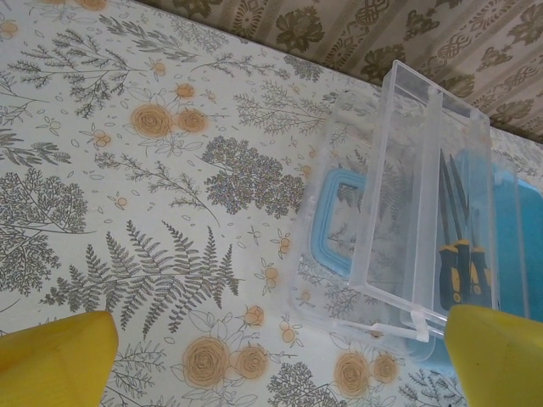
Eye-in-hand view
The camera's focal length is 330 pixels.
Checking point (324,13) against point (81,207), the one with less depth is point (81,207).
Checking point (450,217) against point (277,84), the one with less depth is point (450,217).
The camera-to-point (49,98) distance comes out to 309 mm.
